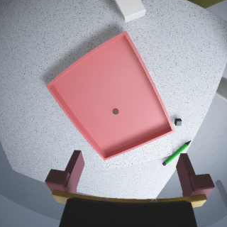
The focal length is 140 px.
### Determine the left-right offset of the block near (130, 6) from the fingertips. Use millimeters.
left by 5

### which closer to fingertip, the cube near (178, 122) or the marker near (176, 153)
cube

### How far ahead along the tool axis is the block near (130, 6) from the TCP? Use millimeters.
214

